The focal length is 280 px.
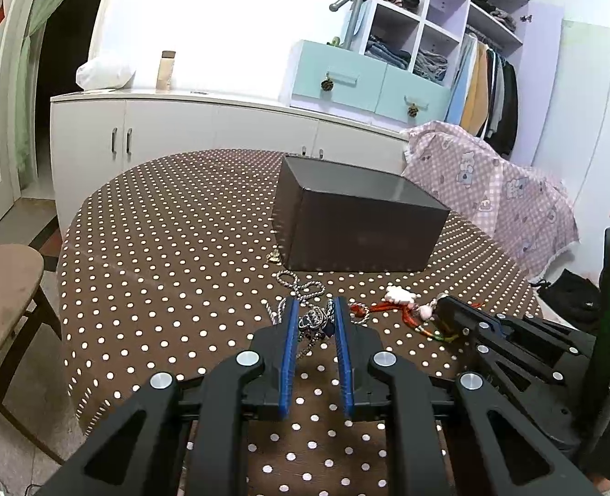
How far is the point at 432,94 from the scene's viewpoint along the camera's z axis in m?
1.061

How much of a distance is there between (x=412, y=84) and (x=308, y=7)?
2.241 feet

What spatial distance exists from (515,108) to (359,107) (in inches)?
35.33

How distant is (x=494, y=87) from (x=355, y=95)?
0.760 meters

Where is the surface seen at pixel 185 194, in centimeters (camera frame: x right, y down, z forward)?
(-13.4, -5.9, 29.5)

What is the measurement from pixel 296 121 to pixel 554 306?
4.243 feet

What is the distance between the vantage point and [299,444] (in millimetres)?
104

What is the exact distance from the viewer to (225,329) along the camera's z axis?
15.4 centimetres

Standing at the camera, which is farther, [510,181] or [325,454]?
[510,181]

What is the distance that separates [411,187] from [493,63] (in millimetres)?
1392

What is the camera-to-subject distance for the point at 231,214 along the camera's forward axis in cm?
27.7

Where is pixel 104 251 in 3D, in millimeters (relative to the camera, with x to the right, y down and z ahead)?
(-155, 5, 179)

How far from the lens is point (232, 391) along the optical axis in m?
0.065

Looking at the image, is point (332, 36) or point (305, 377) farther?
point (332, 36)

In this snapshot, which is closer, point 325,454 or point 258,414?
point 258,414

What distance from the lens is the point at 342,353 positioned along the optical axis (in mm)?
85

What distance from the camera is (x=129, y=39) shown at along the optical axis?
951 mm

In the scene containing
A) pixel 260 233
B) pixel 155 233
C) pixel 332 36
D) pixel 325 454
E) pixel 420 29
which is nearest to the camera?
pixel 325 454

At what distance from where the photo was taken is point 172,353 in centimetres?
13.0

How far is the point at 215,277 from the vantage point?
7.54 inches

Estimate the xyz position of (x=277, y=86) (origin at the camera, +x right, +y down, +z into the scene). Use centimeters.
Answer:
(-14.7, -81.5, 126.6)

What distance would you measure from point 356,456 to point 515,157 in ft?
5.419

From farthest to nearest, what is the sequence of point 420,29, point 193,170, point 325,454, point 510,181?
point 420,29 > point 510,181 > point 193,170 > point 325,454
